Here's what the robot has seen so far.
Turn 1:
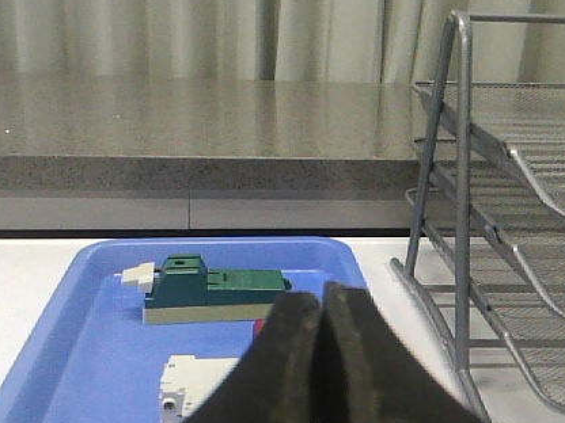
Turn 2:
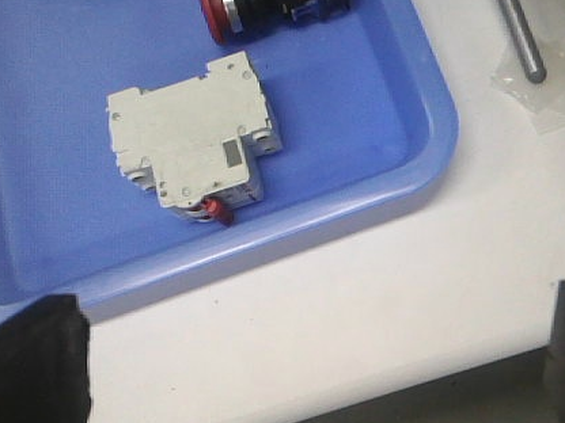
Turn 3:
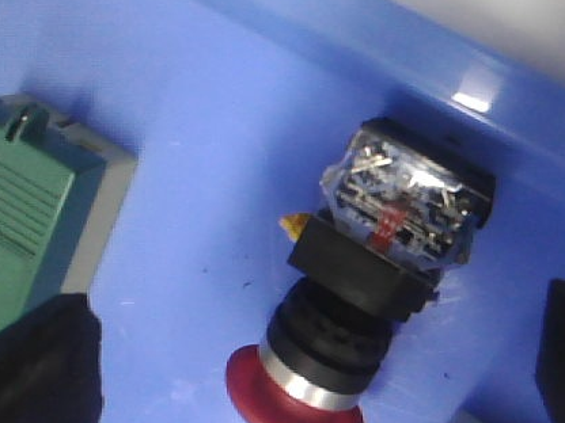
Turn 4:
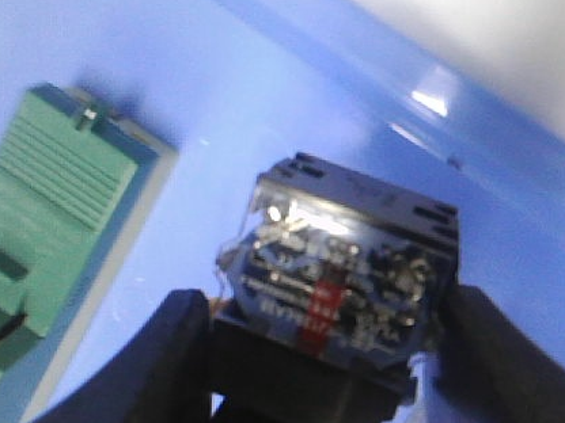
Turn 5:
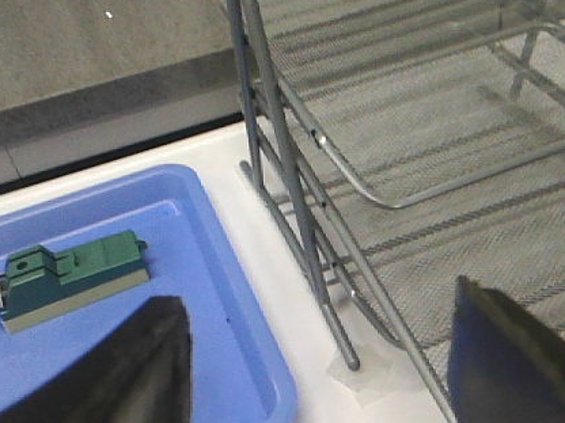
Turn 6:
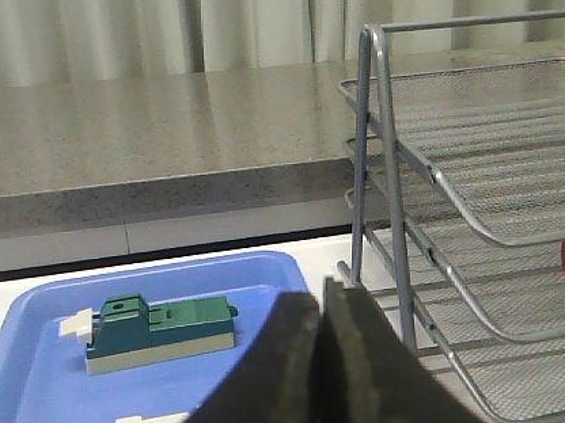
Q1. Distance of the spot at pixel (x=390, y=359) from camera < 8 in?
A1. yes

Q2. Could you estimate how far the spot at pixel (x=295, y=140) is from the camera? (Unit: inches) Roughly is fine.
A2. 31 in

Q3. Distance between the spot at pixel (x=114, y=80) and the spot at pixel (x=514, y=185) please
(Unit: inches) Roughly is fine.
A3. 34 in

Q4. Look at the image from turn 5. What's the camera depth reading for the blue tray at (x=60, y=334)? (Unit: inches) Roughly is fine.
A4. 22 in

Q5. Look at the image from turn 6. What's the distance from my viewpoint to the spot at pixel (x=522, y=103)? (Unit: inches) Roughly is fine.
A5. 26 in

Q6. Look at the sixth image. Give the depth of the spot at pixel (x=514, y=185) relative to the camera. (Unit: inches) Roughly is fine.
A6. 19 in

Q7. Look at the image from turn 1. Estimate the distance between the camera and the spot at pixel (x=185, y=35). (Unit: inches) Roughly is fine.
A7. 46 in

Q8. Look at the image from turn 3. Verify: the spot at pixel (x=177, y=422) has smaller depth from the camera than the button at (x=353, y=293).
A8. no

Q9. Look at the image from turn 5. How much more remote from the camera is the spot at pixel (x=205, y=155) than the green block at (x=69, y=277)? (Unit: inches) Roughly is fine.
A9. 6 in

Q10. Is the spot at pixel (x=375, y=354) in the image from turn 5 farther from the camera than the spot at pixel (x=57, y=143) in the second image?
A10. yes

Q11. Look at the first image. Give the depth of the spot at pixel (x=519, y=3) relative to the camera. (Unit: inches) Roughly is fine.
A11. 45 in

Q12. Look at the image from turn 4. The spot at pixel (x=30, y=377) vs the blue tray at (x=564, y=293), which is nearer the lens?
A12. the blue tray at (x=564, y=293)

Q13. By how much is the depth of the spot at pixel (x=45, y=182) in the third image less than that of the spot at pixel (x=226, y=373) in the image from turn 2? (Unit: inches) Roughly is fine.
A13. 6 in

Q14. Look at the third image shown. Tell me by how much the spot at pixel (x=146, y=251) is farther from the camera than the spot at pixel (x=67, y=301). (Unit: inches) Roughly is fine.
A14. 4 in

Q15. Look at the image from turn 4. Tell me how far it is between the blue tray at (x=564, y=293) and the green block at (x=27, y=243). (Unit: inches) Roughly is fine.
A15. 7 in

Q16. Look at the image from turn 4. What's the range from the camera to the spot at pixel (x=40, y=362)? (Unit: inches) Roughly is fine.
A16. 9 in

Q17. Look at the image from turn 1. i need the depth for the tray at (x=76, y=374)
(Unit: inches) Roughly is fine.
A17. 20 in

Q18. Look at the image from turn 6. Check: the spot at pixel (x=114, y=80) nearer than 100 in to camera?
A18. yes

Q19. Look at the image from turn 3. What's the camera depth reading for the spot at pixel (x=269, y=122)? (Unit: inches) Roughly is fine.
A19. 7 in

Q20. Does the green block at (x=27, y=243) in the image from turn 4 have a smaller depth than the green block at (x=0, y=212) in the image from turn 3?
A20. no

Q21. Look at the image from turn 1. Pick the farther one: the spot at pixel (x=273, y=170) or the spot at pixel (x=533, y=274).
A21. the spot at pixel (x=273, y=170)

